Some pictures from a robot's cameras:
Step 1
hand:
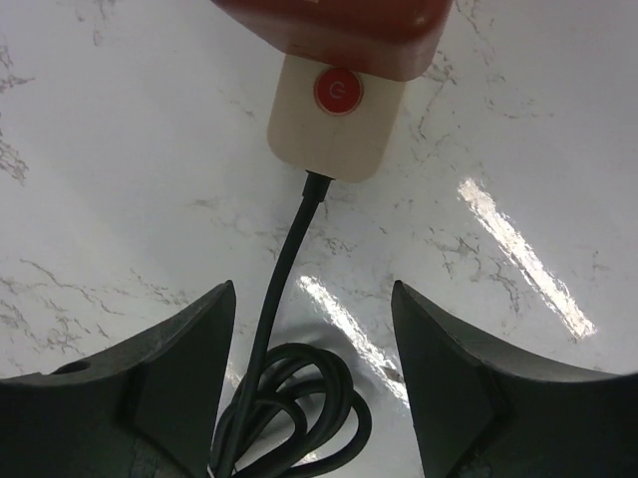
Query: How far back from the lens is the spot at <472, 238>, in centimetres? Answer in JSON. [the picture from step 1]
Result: {"value_cm": 17.3}
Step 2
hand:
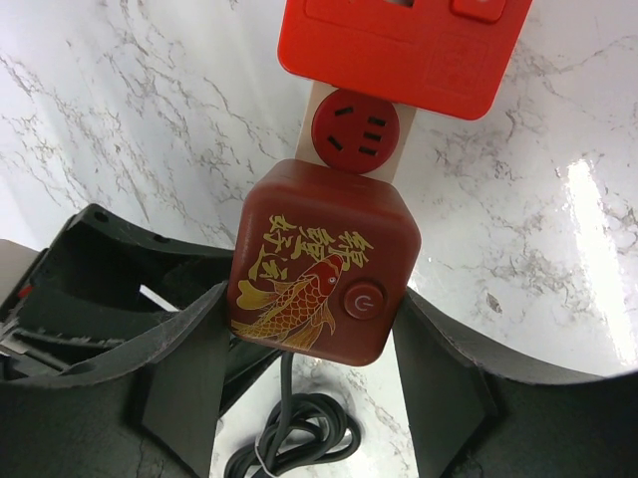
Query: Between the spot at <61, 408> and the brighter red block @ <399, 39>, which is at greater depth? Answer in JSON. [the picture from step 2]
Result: {"value": "brighter red block @ <399, 39>"}
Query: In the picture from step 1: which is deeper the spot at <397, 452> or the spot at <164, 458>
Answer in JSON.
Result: {"value": "spot at <397, 452>"}
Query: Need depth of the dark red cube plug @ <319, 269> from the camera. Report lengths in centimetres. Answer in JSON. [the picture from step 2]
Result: {"value_cm": 12.0}
